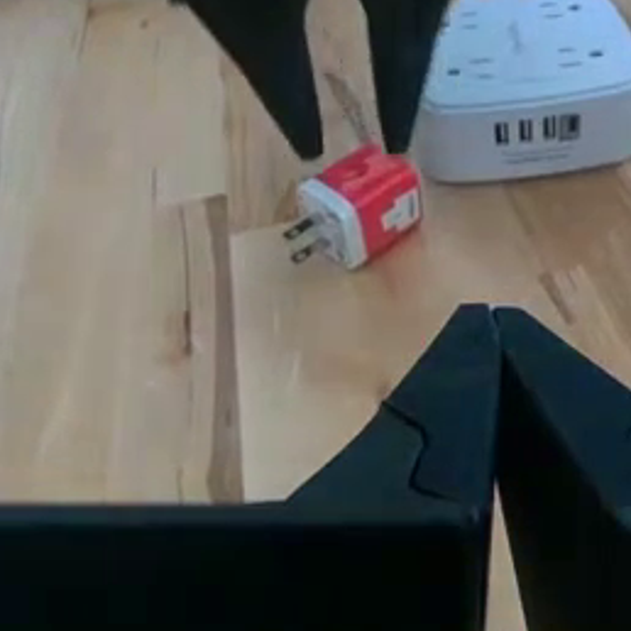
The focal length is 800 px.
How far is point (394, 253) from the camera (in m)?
0.343
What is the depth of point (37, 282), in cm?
34.5
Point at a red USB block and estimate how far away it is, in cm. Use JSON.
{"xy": [358, 201], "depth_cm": 31.4}
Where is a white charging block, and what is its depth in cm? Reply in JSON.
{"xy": [531, 103], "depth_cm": 34.1}
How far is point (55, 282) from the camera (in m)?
0.345
